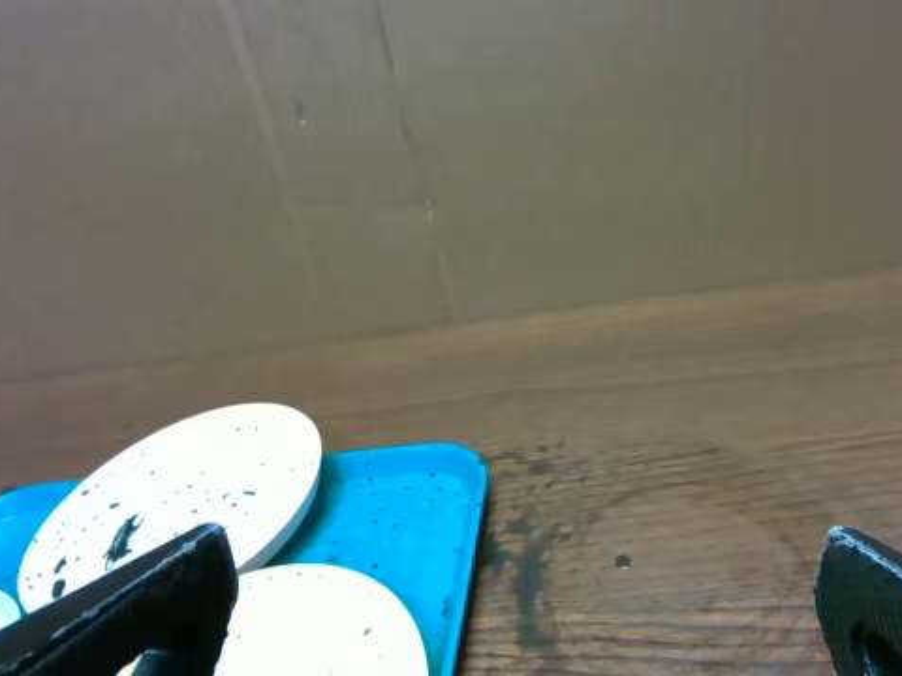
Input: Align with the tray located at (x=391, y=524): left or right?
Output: Left.
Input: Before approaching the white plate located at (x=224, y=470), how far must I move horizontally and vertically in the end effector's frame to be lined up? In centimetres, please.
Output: 21.7cm left, 19.9cm down.
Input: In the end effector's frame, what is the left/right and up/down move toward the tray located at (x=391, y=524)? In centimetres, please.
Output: 8.2cm left, 19.1cm down.
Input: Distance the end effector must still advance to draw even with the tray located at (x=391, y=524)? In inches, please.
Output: Approx. 8.7in.
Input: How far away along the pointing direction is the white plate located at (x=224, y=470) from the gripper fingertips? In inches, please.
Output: Approx. 11.2in.
